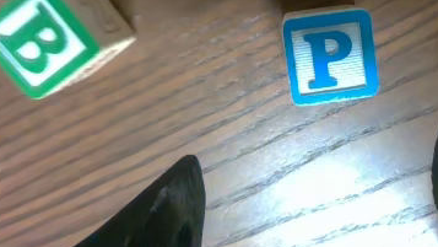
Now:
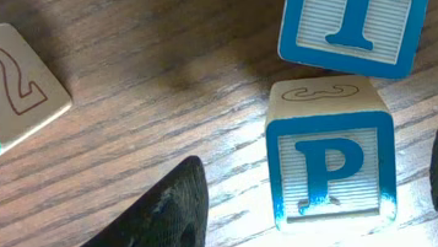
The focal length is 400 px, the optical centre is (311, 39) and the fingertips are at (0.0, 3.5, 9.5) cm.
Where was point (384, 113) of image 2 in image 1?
[363, 11]
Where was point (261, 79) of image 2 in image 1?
[276, 11]
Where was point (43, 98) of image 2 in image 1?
[119, 28]
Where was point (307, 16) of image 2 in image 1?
out of view
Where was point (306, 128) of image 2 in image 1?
[310, 24]
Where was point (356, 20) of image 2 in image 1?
out of view
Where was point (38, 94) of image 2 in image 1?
[115, 24]
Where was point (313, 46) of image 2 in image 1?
out of view
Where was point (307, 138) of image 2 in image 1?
[311, 31]
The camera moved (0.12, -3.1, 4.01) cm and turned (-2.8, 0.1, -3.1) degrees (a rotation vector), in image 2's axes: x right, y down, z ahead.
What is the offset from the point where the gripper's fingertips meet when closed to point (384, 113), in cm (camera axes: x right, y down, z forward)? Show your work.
Same point in image 1: (363, 11)
Lens distortion: small
With the camera's turn undone = (363, 11) rotated by (2.8, -0.1, 3.1) degrees = (364, -6)
Shift in y = -6 - 113 = -119 px
Pixels from centre = -6 - 39 = -45 px
Depth = (focal length * move down - pixels from centre * move ahead) / shift = (400 * (-3.1) - (-45) * 4.01) / (-119) = (-1240 - (-180.45)) / (-119) = -1059.55 / (-119) = 8.9 cm
Right of the camera = (x - centre x) * depth / focal length = (384 - 311) * 8.9 / 400 = 1.6 cm
Down from the camera = (y - centre y) * depth / focal length = (113 - 39) * 8.9 / 400 = 1.6 cm
Offset = (right, down, depth) - fingertips = (1.6, 1.6, 8.9) - (0.0, 3.5, 9.5) = (1.6, -1.9, -0.6) cm
Between the fingers? no
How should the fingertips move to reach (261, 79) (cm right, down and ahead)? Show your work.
Same point in image 1: (276, 11)
Lens distortion: small
With the camera's turn undone = (276, 11) rotated by (2.8, -0.1, 3.1) degrees = (277, -11)
Shift in y = -11 - 79 = -90 px
Pixels from centre = -11 - 39 = -50 px
Depth = (focal length * move down - pixels from centre * move ahead) / shift = (400 * (-3.1) - (-50) * 4.01) / (-90) = (-1240 - (-200.5)) / (-90) = -1039.5 / (-90) = 11.6 cm
Right of the camera = (x - centre x) * depth / focal length = (261 - 311) * 11.6 / 400 = -1.4 cm
Down from the camera = (y - centre y) * depth / focal length = (79 - 39) * 11.6 / 400 = 1.2 cm
Offset = (right, down, depth) - fingertips = (-1.4, 1.2, 11.6) - (0.0, 3.5, 9.5) = (-1.4, -2.3, 2.1) cm
Between the fingers? no
